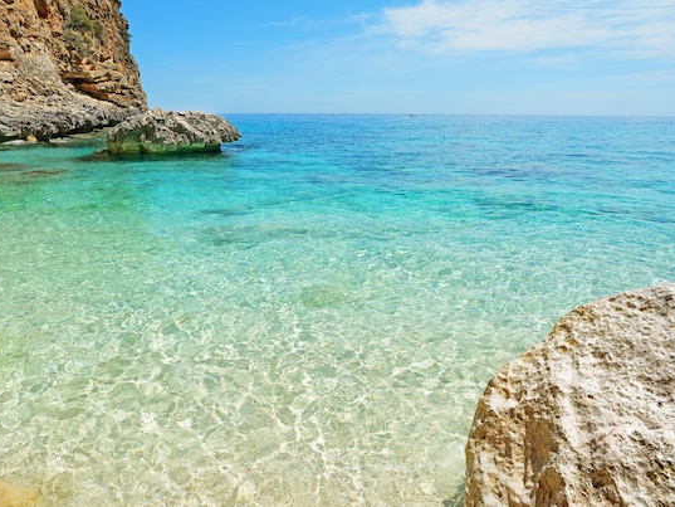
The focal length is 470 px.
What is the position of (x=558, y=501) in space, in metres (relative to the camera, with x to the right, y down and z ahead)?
(0.91, 1.02, 1.93)

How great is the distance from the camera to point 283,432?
3.80 m

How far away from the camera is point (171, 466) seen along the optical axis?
3.43m

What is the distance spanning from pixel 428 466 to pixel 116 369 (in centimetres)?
311

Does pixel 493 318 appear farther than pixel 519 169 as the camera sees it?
No

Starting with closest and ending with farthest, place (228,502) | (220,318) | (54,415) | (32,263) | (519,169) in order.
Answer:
(228,502), (54,415), (220,318), (32,263), (519,169)

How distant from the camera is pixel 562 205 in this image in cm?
1271

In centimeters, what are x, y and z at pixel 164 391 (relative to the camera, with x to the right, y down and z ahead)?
(-159, 126, 428)

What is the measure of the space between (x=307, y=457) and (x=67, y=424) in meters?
2.01

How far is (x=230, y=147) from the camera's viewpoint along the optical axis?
3066cm

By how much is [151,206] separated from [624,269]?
426 inches

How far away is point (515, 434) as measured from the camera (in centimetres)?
237

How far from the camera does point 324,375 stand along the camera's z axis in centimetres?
458

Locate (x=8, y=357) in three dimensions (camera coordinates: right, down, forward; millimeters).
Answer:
(-3356, 1063, 4768)

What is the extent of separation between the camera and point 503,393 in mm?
2605

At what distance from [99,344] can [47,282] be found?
2386mm

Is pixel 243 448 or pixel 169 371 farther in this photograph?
pixel 169 371

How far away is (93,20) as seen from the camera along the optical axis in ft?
125

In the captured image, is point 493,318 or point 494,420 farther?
point 493,318

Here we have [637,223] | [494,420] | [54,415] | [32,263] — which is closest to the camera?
[494,420]

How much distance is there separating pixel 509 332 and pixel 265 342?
2.81 metres

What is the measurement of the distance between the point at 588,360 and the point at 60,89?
3806 cm

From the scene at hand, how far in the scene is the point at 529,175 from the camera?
1887 centimetres
